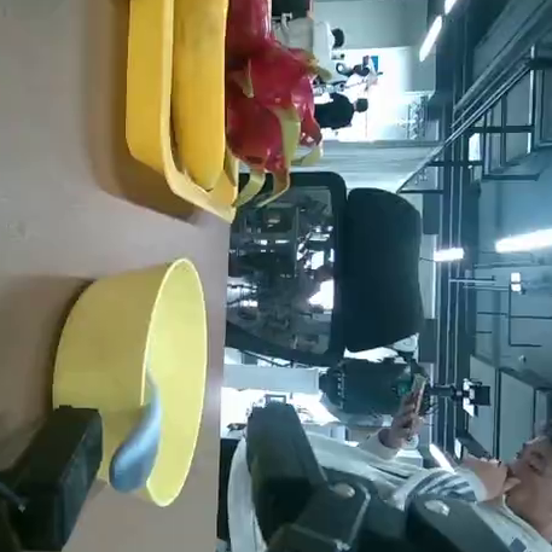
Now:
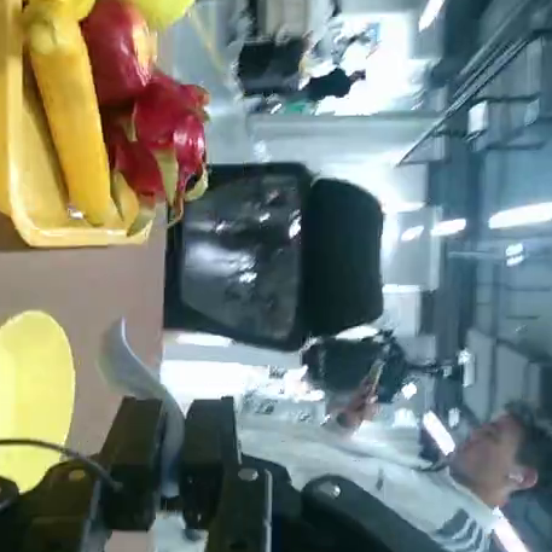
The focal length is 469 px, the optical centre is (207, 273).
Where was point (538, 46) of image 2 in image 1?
[537, 76]
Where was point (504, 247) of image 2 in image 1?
[505, 274]
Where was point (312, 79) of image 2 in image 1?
[314, 107]
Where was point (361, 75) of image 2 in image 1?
[364, 103]
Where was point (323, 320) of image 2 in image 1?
[360, 334]
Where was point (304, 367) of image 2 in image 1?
[319, 391]
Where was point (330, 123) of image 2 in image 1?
[335, 149]
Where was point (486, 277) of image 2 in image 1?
[486, 304]
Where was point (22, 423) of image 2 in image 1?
hidden
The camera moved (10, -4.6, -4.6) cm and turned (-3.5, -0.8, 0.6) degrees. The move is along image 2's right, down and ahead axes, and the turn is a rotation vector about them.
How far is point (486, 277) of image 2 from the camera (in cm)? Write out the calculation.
Same point in image 1: (486, 304)
Lens distortion: small
Without the rotation = (486, 304) rotated by (3.5, 0.8, -0.6) degrees = (495, 272)
Parallax in x = 495 - 486 = 9 px, too small to triangulate
Estimated depth ≈ 617.2 cm
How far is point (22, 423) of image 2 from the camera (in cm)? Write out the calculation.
Same point in image 1: hidden, so can't triangulate
Estimated depth ≈ 32.1 cm
